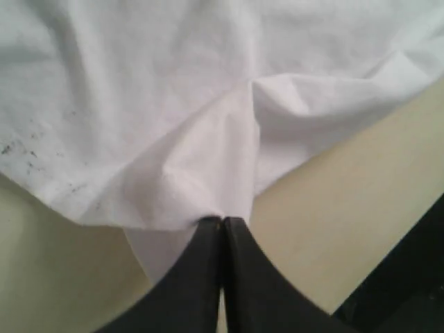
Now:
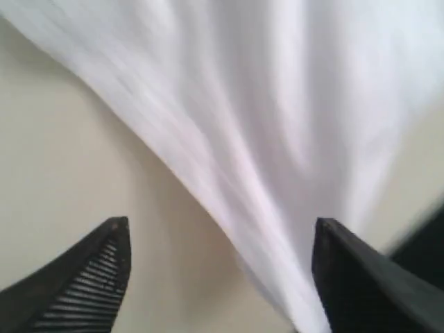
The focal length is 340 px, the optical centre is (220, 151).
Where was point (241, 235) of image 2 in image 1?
hidden
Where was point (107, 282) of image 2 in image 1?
on the gripper
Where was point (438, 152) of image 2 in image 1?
[400, 199]
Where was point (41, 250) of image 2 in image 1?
out of view
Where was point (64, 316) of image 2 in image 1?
on the gripper
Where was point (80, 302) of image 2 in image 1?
on the gripper
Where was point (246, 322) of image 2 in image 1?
out of view
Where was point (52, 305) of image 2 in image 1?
on the gripper
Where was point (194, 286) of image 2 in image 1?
out of view
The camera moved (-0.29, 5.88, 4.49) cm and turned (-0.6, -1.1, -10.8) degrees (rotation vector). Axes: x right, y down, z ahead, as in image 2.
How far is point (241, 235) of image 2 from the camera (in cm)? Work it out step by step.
In image 1: hidden, so can't triangulate
Estimated depth ≈ 21.8 cm
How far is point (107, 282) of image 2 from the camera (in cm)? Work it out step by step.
In image 1: it moves with the camera, so can't triangulate
Estimated depth ≈ 9.8 cm
